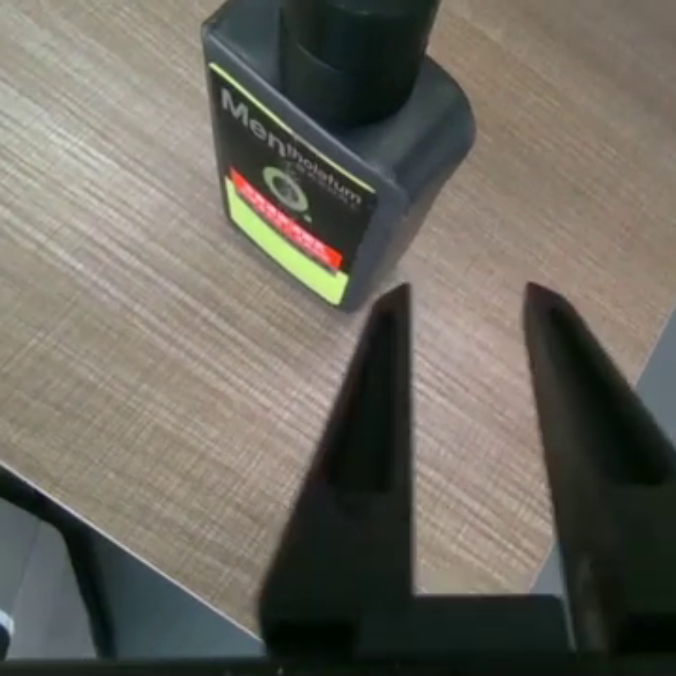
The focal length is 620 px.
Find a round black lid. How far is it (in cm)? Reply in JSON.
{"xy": [352, 40], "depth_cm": 11.2}
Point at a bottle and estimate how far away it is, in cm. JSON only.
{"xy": [344, 121], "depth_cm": 13.5}
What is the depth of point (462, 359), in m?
0.244
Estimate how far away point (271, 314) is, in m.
0.229
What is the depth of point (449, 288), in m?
0.252
